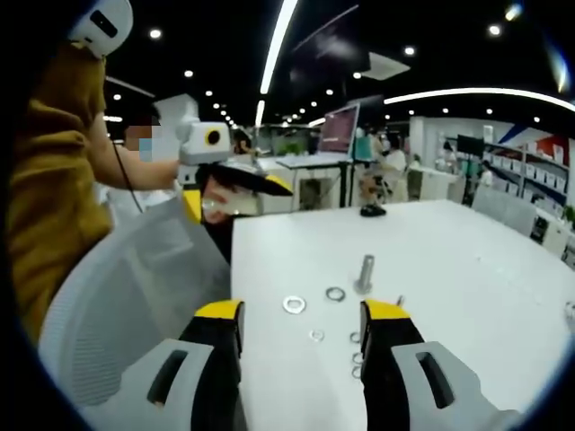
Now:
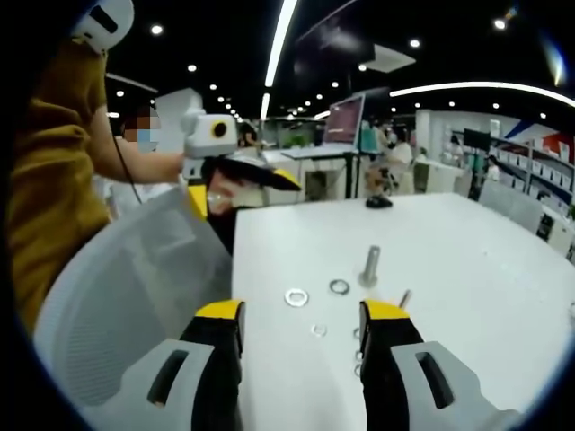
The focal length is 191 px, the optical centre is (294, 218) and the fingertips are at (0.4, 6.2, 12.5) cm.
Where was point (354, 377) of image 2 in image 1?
[352, 379]
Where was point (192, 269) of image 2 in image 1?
[190, 277]
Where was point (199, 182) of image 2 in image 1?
[194, 187]
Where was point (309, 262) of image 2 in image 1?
[305, 270]
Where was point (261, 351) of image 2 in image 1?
[260, 355]
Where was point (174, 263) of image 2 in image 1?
[172, 270]
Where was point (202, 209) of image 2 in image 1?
[196, 213]
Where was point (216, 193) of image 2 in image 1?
[210, 200]
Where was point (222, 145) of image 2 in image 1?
[216, 152]
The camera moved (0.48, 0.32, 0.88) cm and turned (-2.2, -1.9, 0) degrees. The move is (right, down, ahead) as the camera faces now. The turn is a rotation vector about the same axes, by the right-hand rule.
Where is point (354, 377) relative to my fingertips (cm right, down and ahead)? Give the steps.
Same point in image 1: (352, 379)
Lens distortion: too large to triangulate
Estimated depth ≈ 14.2 cm
Right of the camera ≈ 6.4 cm
Down from the camera ≈ 16.8 cm
From the fingertips = (right, down, depth) - fingertips = (6.4, 16.8, 14.2) - (0.4, 6.2, 12.5) = (6.0, 10.6, 1.7) cm
Between the fingers? no
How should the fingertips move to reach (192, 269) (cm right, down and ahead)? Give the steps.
Same point in image 1: (190, 277)
Lens distortion: too large to triangulate
Estimated depth ≈ 30.3 cm
Right of the camera ≈ -18.5 cm
Down from the camera ≈ 9.3 cm
From the fingertips = (right, down, depth) - fingertips = (-18.5, 9.3, 30.3) - (0.4, 6.2, 12.5) = (-18.9, 3.1, 17.8) cm
Between the fingers? no
